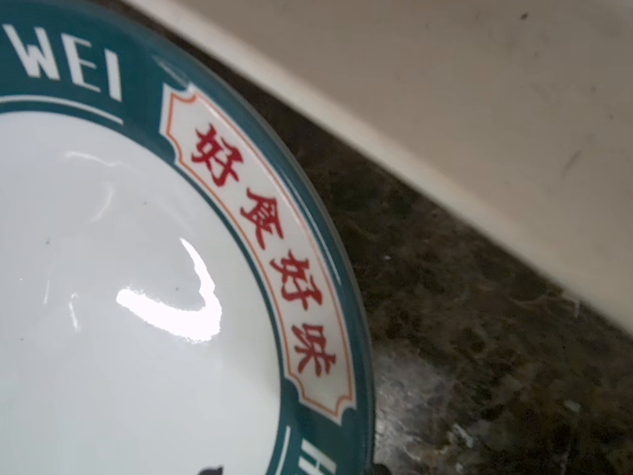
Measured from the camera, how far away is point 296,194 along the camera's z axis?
0.10 metres

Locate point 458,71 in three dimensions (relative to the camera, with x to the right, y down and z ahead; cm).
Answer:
(3.7, -4.0, 11.2)

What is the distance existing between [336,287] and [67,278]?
0.280ft

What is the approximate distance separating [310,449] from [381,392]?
29mm

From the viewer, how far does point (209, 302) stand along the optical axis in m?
0.12

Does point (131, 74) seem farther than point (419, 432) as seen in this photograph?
No

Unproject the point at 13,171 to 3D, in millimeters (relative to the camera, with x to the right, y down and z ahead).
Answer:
(-90, -18, 118)

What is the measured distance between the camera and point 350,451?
0.350ft

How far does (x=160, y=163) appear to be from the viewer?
11.0 centimetres

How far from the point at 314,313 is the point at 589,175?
0.258 ft

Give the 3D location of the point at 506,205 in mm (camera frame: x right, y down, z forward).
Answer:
(51, -8, 116)

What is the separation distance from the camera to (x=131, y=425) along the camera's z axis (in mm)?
130

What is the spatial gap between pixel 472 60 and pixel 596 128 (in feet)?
0.11

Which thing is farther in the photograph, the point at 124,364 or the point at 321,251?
the point at 124,364

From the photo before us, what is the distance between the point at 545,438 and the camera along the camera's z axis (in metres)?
0.13

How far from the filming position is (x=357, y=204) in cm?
12.3

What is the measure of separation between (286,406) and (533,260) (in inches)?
3.12

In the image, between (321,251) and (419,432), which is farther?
(419,432)

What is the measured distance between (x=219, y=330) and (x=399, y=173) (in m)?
0.07

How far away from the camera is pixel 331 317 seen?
0.10 meters

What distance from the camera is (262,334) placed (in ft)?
0.38
